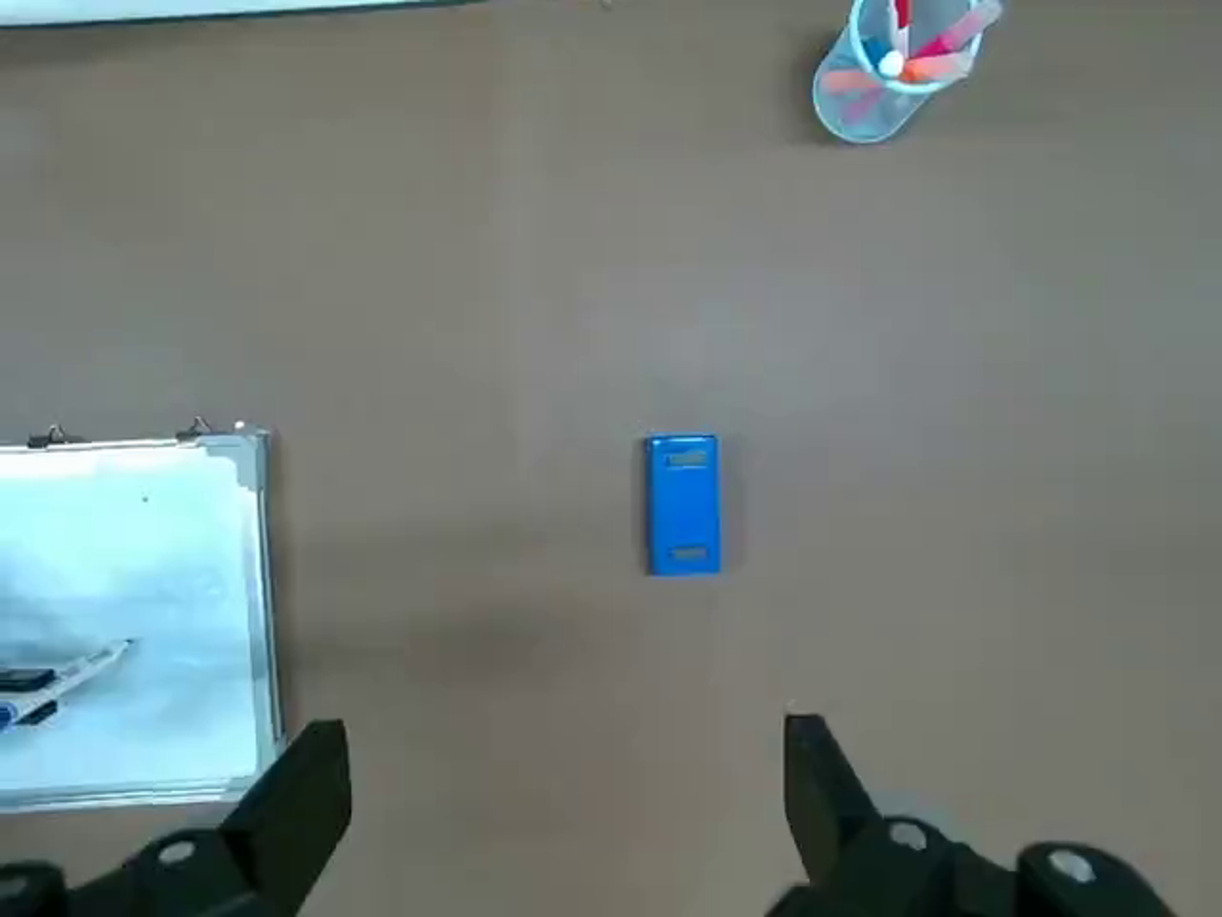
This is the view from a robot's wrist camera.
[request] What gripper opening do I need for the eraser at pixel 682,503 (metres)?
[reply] Roughly 0.057 m.
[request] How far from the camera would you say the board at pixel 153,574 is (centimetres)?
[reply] Roughly 59.0 cm.
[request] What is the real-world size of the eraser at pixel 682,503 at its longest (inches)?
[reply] Roughly 4.3 in.
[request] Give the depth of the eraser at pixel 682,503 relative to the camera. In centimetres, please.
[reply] Roughly 56.8 cm.
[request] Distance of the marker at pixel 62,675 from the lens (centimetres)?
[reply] Roughly 56.9 cm.
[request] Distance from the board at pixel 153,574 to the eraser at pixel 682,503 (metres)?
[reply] Roughly 0.427 m.
